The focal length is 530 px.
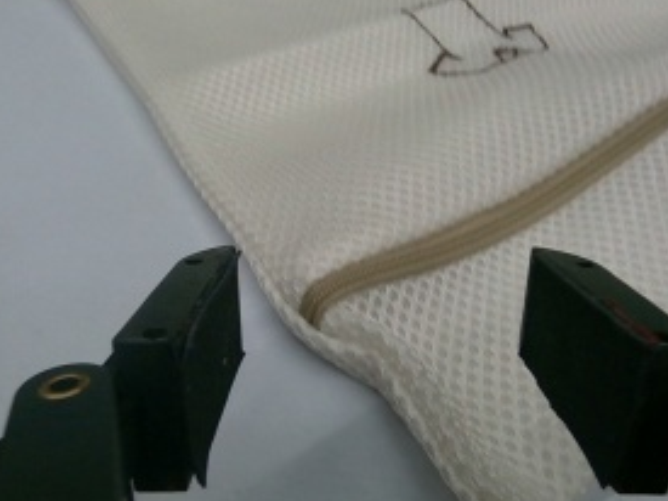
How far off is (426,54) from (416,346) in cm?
13.9

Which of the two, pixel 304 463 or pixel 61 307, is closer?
pixel 304 463

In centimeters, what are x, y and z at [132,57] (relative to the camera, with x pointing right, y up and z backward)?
(-9.1, 8.7, -23.8)

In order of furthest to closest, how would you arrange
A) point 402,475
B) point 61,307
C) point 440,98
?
point 440,98, point 61,307, point 402,475

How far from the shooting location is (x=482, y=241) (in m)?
0.159

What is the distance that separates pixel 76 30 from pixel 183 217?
0.149 m

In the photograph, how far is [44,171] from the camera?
0.191 m

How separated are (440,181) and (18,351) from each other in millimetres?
133

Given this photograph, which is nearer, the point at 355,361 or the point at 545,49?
the point at 355,361

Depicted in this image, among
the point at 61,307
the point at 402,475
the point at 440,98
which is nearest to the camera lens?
the point at 402,475

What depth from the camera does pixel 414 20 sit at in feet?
0.801

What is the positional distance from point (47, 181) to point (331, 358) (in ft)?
0.411

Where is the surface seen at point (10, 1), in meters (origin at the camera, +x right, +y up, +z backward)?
(-0.172, 0.132, -0.280)

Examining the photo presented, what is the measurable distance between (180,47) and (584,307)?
217mm

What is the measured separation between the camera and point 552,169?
0.172 meters

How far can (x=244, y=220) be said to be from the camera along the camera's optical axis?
169mm

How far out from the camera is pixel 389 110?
19.9cm

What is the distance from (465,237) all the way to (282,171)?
0.066 metres

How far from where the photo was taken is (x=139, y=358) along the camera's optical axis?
0.224ft

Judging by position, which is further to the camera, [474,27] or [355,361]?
[474,27]

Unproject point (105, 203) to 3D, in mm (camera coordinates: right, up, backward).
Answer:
(-78, 16, -181)

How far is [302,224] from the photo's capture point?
0.163 meters

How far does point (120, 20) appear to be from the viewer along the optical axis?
0.857 feet
